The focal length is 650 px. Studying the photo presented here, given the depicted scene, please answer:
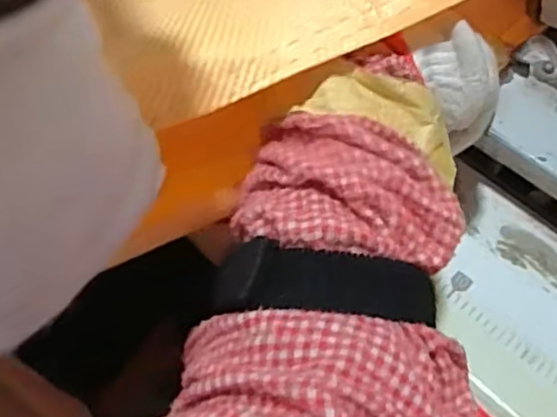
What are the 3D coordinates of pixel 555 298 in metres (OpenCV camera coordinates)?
(0.156, 0.051, 0.351)

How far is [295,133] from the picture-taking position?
0.238 meters

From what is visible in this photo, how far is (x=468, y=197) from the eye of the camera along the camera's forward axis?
1.282ft

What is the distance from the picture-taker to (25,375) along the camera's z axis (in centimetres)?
46.7

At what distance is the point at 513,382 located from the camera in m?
0.328

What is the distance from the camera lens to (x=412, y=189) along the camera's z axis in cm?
21.7

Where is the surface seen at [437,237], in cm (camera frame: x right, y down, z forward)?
(5.5, 1.0, 21.8)

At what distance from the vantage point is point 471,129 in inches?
12.05

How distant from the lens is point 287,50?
0.737 ft

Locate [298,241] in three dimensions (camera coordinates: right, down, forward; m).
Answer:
(0.007, 0.010, 0.209)

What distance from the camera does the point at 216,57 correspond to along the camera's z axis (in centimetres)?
21.8

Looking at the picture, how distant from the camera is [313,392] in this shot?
0.560ft
